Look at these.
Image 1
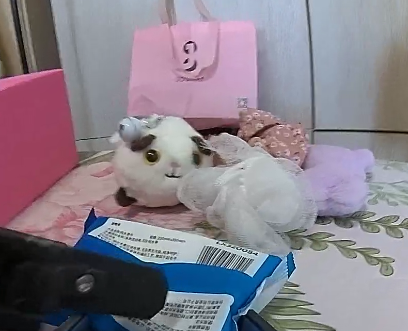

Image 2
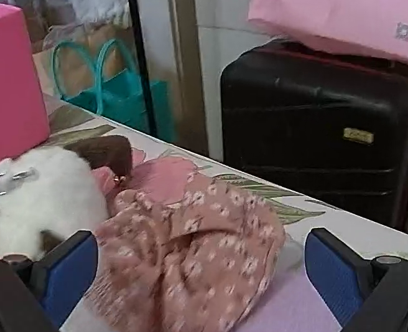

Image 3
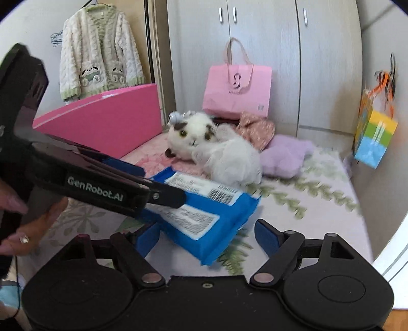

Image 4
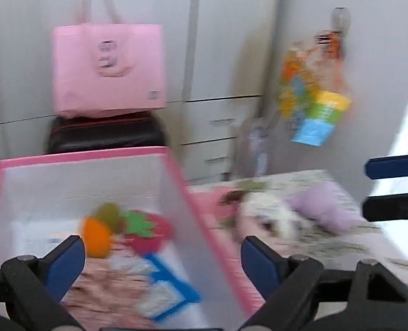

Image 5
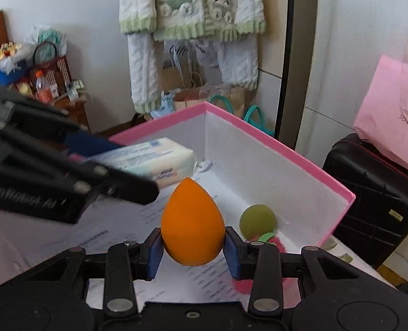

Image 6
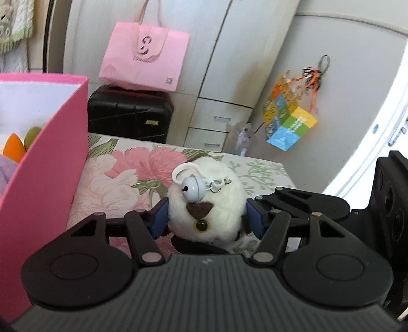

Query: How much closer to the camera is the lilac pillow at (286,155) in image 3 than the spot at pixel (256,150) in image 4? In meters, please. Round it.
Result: 1.09 metres
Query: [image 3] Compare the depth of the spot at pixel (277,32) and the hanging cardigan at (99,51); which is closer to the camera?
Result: The spot at pixel (277,32)
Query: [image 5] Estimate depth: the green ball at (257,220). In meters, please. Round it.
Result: 0.25 metres
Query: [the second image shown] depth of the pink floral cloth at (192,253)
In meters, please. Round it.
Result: 0.18 metres
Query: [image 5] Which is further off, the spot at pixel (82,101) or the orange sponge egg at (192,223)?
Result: The spot at pixel (82,101)
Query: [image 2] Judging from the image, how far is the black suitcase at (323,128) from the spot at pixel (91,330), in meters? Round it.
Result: 0.62 metres
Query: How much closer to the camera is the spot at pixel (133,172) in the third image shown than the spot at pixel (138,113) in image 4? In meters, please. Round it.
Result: 0.77 metres
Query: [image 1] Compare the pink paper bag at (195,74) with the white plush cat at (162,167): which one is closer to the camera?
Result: The white plush cat
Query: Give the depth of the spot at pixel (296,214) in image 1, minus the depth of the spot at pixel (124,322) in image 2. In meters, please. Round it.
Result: 0.04 metres
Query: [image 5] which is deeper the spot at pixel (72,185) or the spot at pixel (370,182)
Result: The spot at pixel (370,182)
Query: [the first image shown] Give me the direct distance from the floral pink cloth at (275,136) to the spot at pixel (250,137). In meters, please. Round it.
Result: 0.02 metres
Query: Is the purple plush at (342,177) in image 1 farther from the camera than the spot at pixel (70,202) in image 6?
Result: Yes
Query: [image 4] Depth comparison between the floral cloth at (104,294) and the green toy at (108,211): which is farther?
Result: The green toy
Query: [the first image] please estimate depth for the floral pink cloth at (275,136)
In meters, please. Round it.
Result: 0.31 metres
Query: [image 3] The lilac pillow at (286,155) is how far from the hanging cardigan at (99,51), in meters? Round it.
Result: 1.18 metres
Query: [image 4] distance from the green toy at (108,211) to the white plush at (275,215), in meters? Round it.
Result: 0.21 metres
